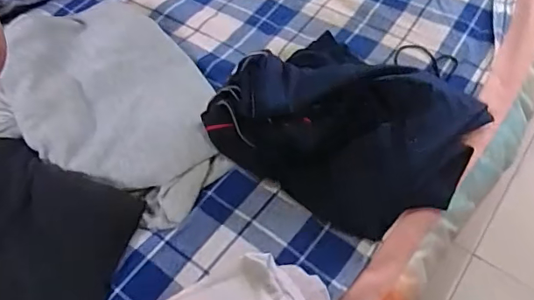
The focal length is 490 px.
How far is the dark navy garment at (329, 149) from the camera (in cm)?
61.6
